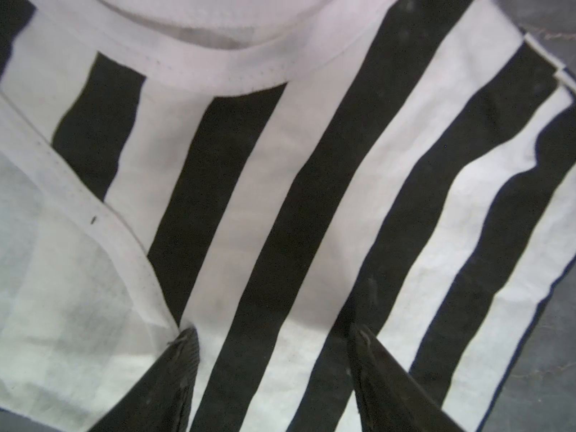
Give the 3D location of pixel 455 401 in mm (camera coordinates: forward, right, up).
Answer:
(116, 75, -79)

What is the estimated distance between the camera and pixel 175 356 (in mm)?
74

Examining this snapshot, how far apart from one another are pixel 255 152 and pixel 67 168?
0.066 m

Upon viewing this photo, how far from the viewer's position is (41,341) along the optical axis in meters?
0.086

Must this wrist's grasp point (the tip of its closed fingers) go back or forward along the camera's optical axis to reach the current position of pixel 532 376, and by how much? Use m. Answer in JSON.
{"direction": "forward", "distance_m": 0.025}

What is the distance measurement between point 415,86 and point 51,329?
0.529 ft

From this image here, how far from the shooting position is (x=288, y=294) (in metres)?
0.097

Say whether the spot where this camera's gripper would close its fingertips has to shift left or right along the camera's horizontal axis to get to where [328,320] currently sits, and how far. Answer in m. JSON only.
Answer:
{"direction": "right", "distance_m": 0.022}

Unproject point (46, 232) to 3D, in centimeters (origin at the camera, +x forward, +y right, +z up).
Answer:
(8.2, -8.8, -0.5)

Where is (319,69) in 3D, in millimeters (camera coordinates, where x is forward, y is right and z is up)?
(89, 11, 51)

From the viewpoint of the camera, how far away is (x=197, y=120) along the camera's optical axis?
85mm

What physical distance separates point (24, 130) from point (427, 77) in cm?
14.5

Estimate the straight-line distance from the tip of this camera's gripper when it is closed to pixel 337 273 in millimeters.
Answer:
37

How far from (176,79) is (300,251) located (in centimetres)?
7.5

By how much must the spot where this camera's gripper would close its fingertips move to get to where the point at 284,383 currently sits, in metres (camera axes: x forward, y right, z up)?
(0.005, 0.004, -0.016)

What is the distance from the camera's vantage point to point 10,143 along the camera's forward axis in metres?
0.076

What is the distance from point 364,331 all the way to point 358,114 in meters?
0.075

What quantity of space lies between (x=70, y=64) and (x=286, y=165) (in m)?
0.081

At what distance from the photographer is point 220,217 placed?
91 millimetres

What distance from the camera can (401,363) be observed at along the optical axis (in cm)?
10.9

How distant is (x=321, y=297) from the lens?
3.92 inches

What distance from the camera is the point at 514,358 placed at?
4.65 inches
